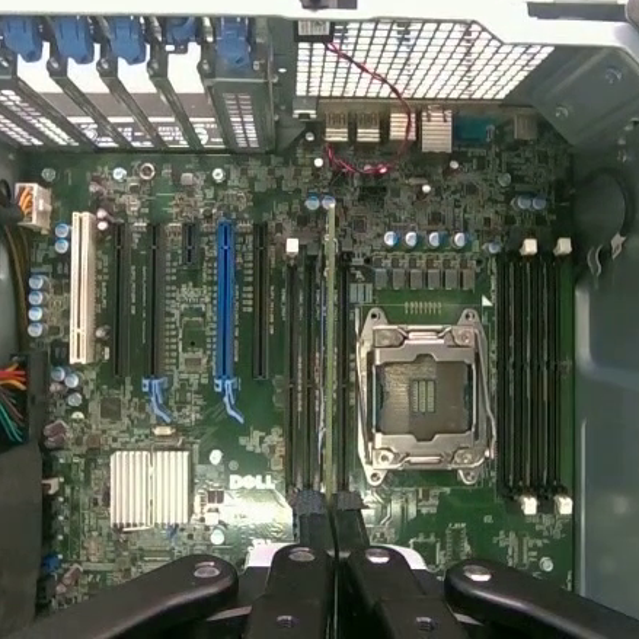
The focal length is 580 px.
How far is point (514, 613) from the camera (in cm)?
8.6
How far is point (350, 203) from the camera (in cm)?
34.0
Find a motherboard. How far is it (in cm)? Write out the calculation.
Location: (265, 326)
Edges: (51, 375), (571, 355)
Size in pixels = √((571 − 51)² + (375 − 355)²) = 520 px
True size ≈ 30.4 cm
Depth = focal length × true size ÷ size in pixels = 580 × 30.4 ÷ 520 = 33.9 cm
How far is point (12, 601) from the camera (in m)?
0.276
